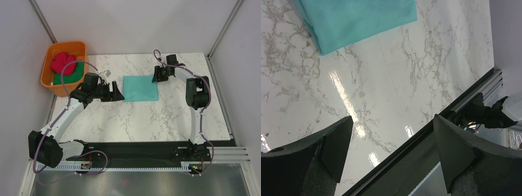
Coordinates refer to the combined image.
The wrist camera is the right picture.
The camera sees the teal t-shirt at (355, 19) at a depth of 28 cm.
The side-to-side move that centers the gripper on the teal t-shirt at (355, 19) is 7 cm to the left.
